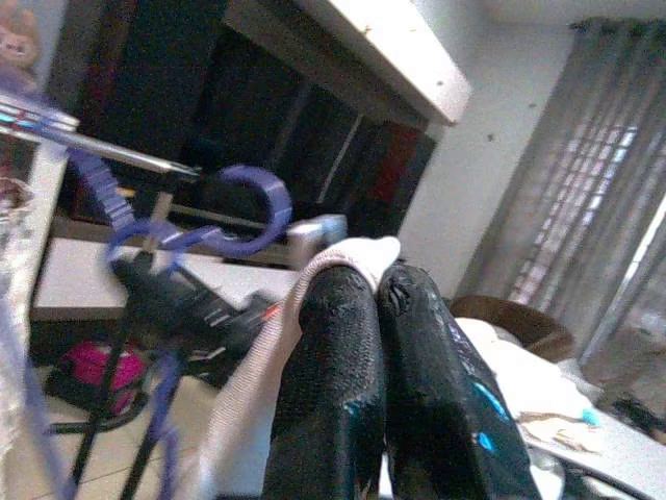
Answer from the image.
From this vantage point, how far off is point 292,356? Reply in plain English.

Seen from the camera, point 292,356 lies at a depth of 2.6 inches.

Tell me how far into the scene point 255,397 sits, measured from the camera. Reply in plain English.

The distance from the camera to point 255,397 is 4.2 inches.

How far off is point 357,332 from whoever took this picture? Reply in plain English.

As far as I can tell, point 357,332 is 2.5 inches from the camera.

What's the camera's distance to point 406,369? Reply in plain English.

Point 406,369 is at a depth of 2.5 inches.

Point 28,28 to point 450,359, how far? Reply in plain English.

Going straight from point 28,28 to point 450,359 covers 48.6 inches.

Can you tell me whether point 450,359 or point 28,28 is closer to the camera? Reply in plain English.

Of point 450,359 and point 28,28, nearest the camera position is point 450,359.

